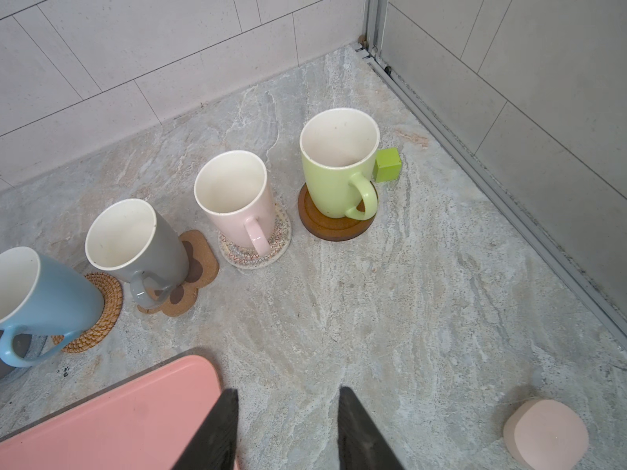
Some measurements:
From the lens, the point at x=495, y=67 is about 386 mm away.
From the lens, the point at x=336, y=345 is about 301 mm away.
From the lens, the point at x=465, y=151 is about 469 mm away.
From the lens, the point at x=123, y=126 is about 497 mm away.
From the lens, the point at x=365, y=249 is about 353 mm away.
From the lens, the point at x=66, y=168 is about 471 mm away.
